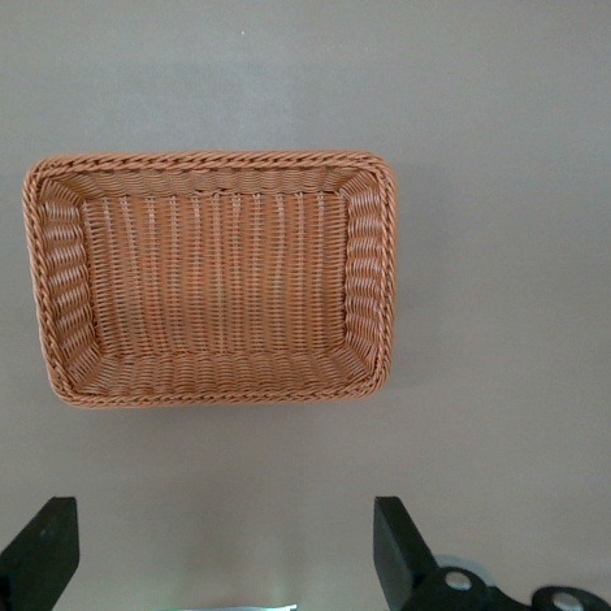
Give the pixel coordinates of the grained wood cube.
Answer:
This photo doesn't show any grained wood cube.
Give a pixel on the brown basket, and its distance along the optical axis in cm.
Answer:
column 215, row 160, 45.1cm
